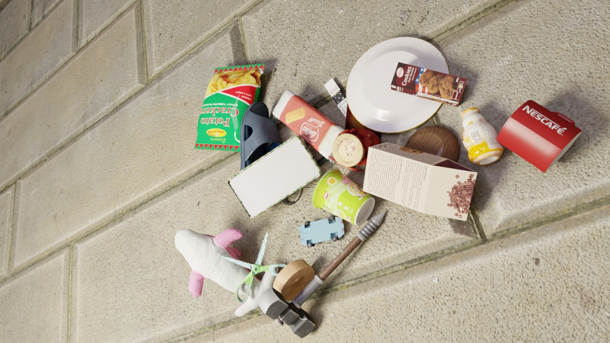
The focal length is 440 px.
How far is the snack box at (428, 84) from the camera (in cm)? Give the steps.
Opposite edges: (393, 75), (463, 93)
Real span ≈ 14.8 cm
Span in the image = √((463 − 393)² + (93 − 75)²) = 72 px
Distance from the camera = focal length × real span / span in the image = 440 × 14.8 / 72 = 90.4 cm
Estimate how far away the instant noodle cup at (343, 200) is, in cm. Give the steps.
Opposite edges: (317, 184), (373, 208)
Real span ≈ 13.3 cm
Span in the image = √((373 − 317)² + (208 − 184)²) = 61 px
Distance from the camera = focal length × real span / span in the image = 440 × 13.3 / 61 = 95.9 cm
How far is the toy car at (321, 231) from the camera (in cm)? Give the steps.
Opposite edges: (299, 236), (344, 226)
Real span ≈ 10.4 cm
Span in the image = √((344 − 299)² + (236 − 226)²) = 46 px
Distance from the camera = focal length × real span / span in the image = 440 × 10.4 / 46 = 99.5 cm
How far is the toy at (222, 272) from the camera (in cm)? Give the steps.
Opposite edges: (176, 232), (258, 307)
Real span ≈ 26.7 cm
Span in the image = √((258 − 176)² + (307 − 232)²) = 111 px
Distance from the camera = focal length × real span / span in the image = 440 × 26.7 / 111 = 105.8 cm
